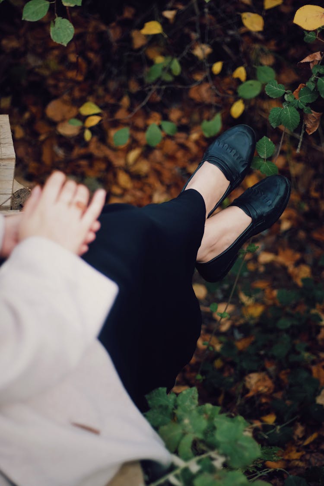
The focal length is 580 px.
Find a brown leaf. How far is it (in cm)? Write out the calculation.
Pixel: (61, 109)
Edge pixels: (46, 109), (77, 110)
Span in the image = √((77 − 46)² + (110 − 109)²) = 31 px
Physical span ≈ 8.0 cm
Distance from the camera = focal length × physical span / span in the image = 580 × 8.0 / 31 = 149.7 cm
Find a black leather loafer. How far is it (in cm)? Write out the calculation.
Pixel: (261, 215)
Edge pixels: (207, 280), (284, 177)
Span in the image = √((284 − 207)² + (280 − 177)²) = 129 px
Physical span ≈ 25.2 cm
Distance from the camera = focal length × physical span / span in the image = 580 × 25.2 / 129 = 113.3 cm
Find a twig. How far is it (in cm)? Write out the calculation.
Pixel: (225, 310)
Edge pixels: (198, 373), (250, 239)
Span in the image = √((250 − 198)² + (373 − 239)²) = 144 px
Physical span ≈ 27.5 cm
Distance from the camera = focal length × physical span / span in the image = 580 × 27.5 / 144 = 110.8 cm
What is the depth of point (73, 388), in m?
0.72
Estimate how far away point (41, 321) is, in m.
0.68
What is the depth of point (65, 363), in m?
0.68
